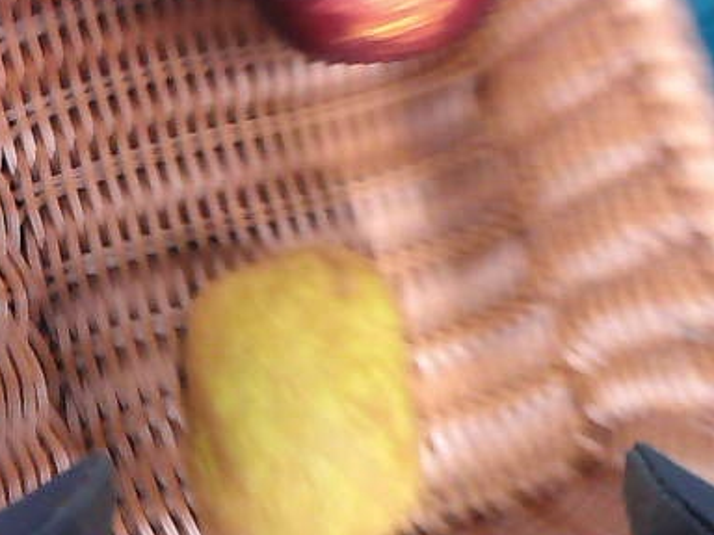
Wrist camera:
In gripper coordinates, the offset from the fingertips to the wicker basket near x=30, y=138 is 91 mm left, 26 mm up and 116 mm forward.
